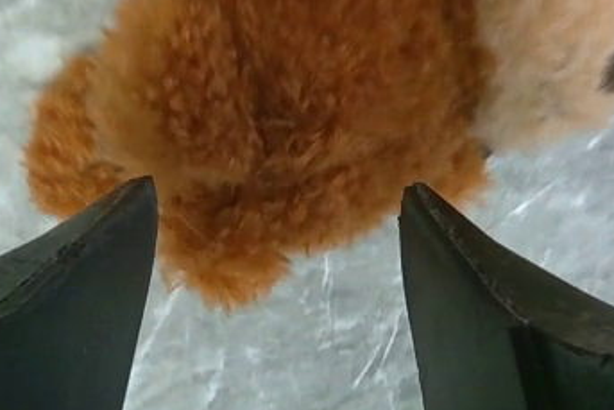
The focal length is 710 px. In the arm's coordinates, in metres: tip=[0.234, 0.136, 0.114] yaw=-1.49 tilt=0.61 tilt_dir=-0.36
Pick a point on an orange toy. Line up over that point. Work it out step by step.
Orange toy: at (400, 6)
Where the gripper would land: (257, 168)
Gap right in the image ≈ 0.036 m
Gap up in the image ≈ 0.036 m
Image right, in the arm's axes = (cos(yaw), sin(yaw)) = (cos(-1.49), sin(-1.49)) = (0.081, -0.997)
Image up, in the arm's axes = (-sin(yaw), cos(yaw)) = (0.997, 0.081)
Move = gap right × image right + gap up × image up = 0.036 × (0.081, -0.997) + 0.036 × (0.997, 0.081) = (0.039, -0.033) m
Goal = tip + move = (0.234, 0.136) + (0.039, -0.033) = (0.273, 0.103) m
Length of the move = √(0.039² + (-0.033)²) = 0.051 m
Lined up to begin with (within 0.02 m)? 0.051 ≥ 0.02, so no
